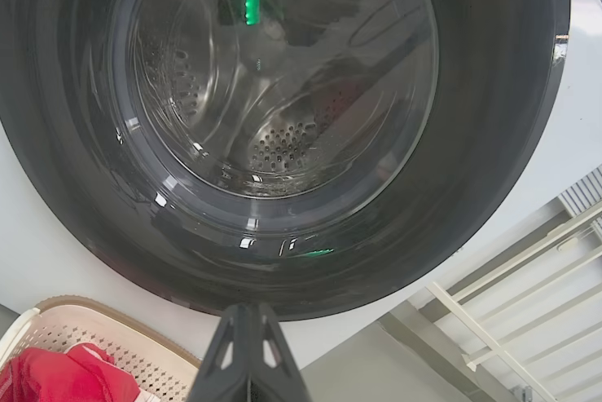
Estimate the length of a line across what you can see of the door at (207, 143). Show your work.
Real size ~ 48.8 cm
Endpoints: (10, 143), (537, 143)
Size in the image = 537 - 10 = 527 px
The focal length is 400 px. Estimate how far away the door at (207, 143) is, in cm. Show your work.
Distance = focal length * real size / size in the image = 400 * 48.8 / 527 = 37.0 cm
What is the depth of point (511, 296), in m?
1.415
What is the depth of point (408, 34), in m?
0.347
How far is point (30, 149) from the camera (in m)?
0.392
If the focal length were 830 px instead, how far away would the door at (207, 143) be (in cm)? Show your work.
Distance = focal length * real size / size in the image = 830 * 48.8 / 527 = 76.9 cm
